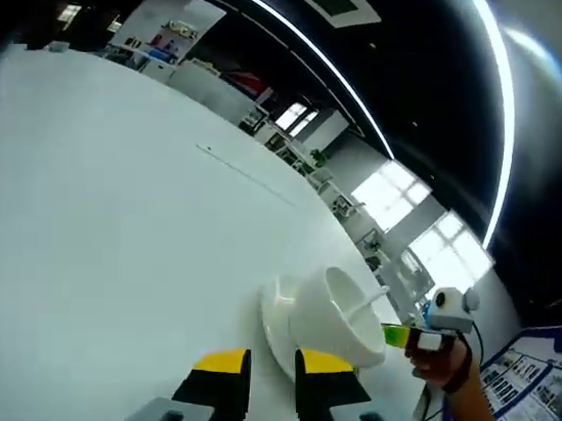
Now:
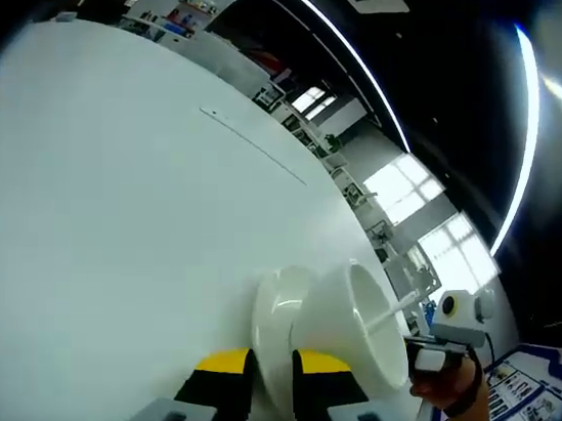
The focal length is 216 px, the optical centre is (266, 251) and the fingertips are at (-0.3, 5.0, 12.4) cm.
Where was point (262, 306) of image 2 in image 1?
[266, 310]
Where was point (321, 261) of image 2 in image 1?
[313, 270]
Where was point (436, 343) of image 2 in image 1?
[432, 329]
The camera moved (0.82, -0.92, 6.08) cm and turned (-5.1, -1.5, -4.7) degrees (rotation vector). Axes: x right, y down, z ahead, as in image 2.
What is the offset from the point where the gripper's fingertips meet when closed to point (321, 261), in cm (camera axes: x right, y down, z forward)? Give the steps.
In image 1: (313, 270)
Lens distortion: small
With the camera's turn undone = (313, 270) rotated by (5.1, 1.5, 4.7) degrees = (318, 255)
Shift in y = 255 − 261 = -6 px, too small to triangulate
Depth ≈ 29.6 cm
Right of the camera ≈ 7.7 cm
Down from the camera ≈ 1.4 cm
From the fingertips = (right, down, depth) − fingertips = (7.7, 1.4, 29.6) − (-0.3, 5.0, 12.4) = (8.0, -3.6, 17.2) cm
If I closed now, would that point be between the fingertips? no
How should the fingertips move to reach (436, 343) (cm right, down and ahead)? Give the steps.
In image 1: (432, 329)
Lens distortion: too large to triangulate
Depth ≈ 16.9 cm
Right of the camera ≈ 19.0 cm
Down from the camera ≈ 10.3 cm
From the fingertips = (right, down, depth) − fingertips = (19.0, 10.3, 16.9) − (-0.3, 5.0, 12.4) = (19.3, 5.3, 4.5) cm
If I closed now, would that point be between the fingertips? no
